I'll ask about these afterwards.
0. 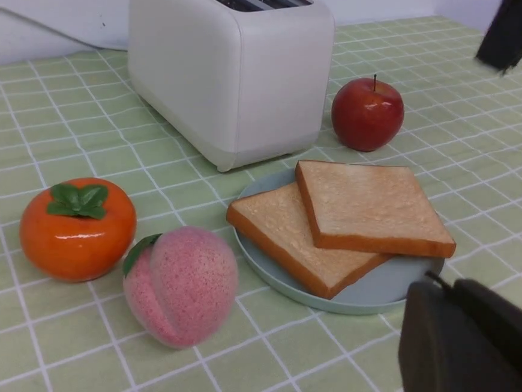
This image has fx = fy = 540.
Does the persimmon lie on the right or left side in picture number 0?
left

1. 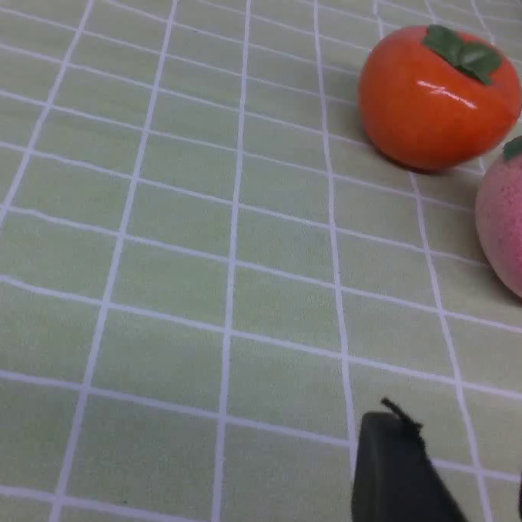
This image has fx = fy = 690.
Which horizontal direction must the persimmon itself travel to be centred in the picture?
left

